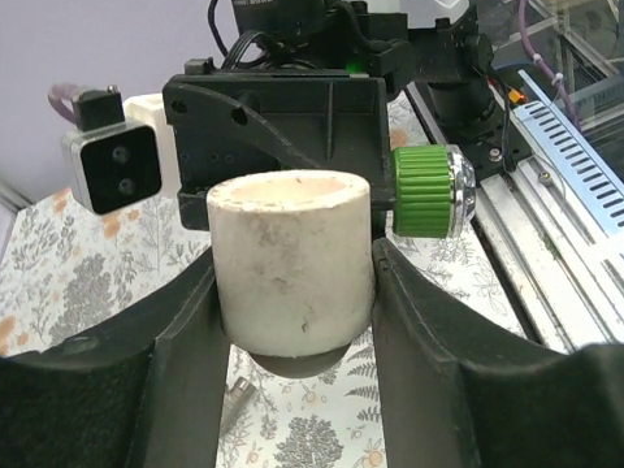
Would it be false to say the white fitting at <290, 230> is to the right of the ribbed green knob at <423, 213> from the camera's view? -> yes
Suppose two copies of the ribbed green knob at <423, 213> slid sideways at the same speed in opposite directions. Which way, right or left, is the one that exits the photo first going? -> right
